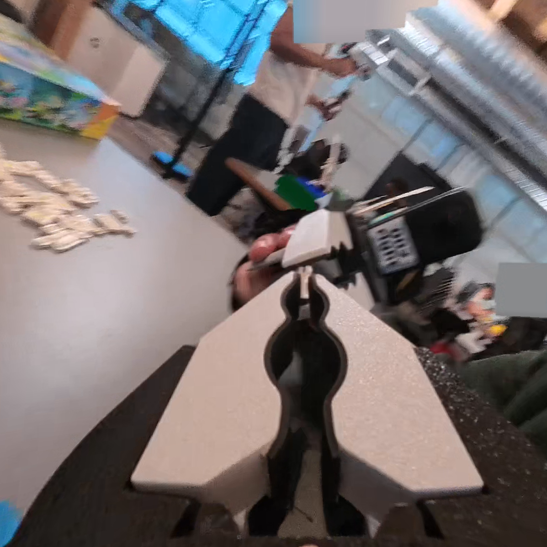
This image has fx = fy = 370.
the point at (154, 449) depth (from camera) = 0.068 m.
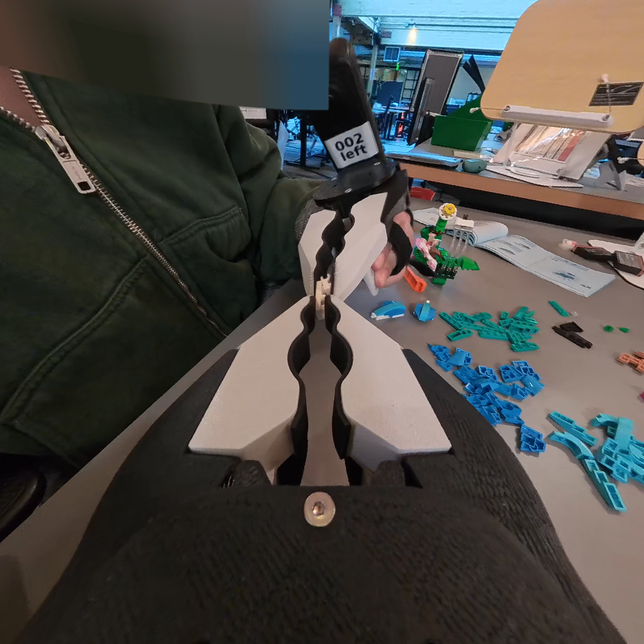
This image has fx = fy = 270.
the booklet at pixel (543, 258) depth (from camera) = 0.506 m.
